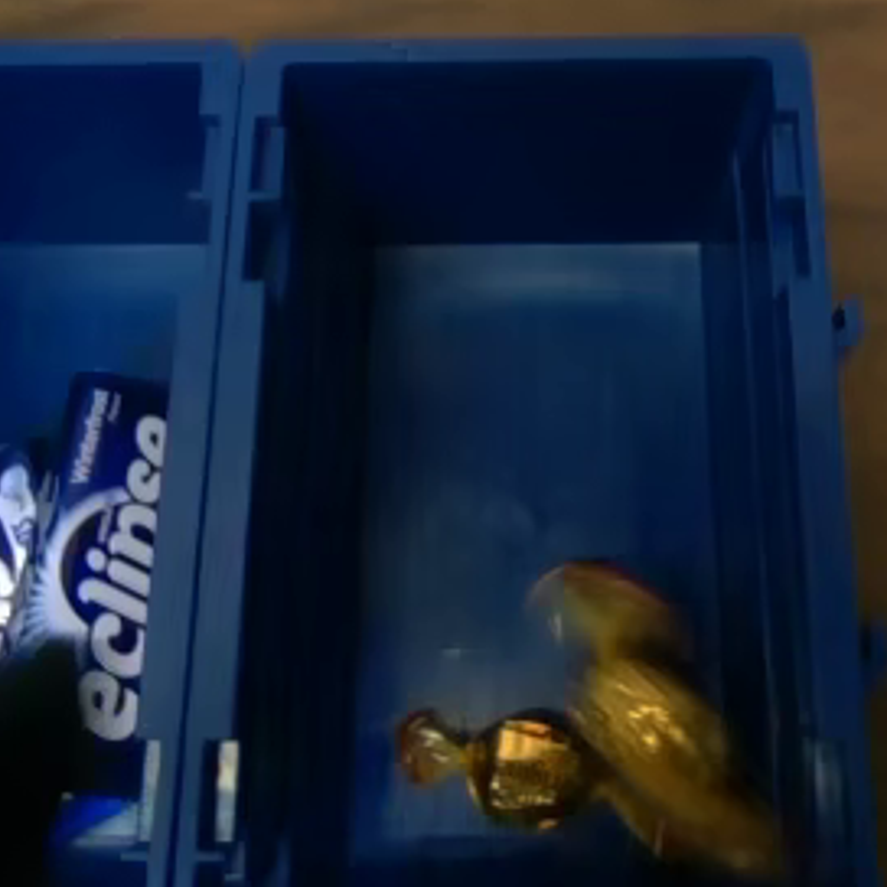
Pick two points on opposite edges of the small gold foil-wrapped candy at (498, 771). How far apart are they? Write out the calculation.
Real size: about 1.8 cm
Edge pixels: (498, 722), (498, 820)
Size in the image = 820 - 722 = 98 px
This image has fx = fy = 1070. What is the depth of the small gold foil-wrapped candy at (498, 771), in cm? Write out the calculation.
Depth = focal length * real size / size in the image = 1070 * 1.8 / 98 = 19.7 cm
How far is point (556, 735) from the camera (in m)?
0.203
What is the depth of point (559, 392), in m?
0.248
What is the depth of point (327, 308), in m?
0.211
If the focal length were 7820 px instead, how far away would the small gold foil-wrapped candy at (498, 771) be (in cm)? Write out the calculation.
Depth = focal length * real size / size in the image = 7820 * 1.8 / 98 = 143.6 cm
